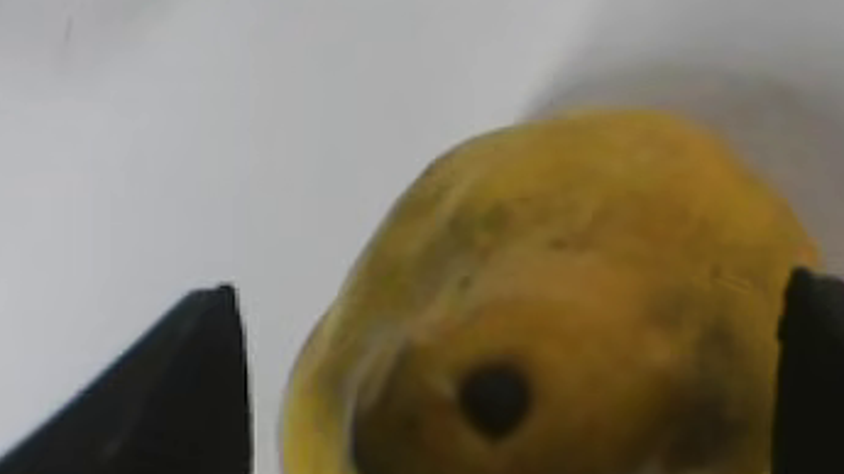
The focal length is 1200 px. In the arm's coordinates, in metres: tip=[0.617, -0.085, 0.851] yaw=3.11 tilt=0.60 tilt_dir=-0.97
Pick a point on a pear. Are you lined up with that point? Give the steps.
Pear: pixel (549, 431)
Going straight down, the gripper lands at: (507, 366)
Error right in the image: about 0.011 m
Error up in the image: about -0.002 m
Image right, in the arm's axes = (cos(yaw), sin(yaw)) = (cos(3.11), sin(3.11)) = (-1.000, 0.032)
Image up, in the arm's axes = (-sin(yaw), cos(yaw)) = (-0.032, -1.000)
Move = error right * image right + error up * image up = 0.011 * (-1.000, 0.032) + (-0.002) * (-0.032, -1.000) = (-0.011, 0.002) m
Goal = tip + move = (0.617, -0.085) + (-0.011, 0.002) = (0.606, -0.083) m
Length of the move = sqrt((-0.011)^2 + 0.002^2) = 0.011 m
Lined up (within 0.02 m)? 0.011 < 0.02, so yes
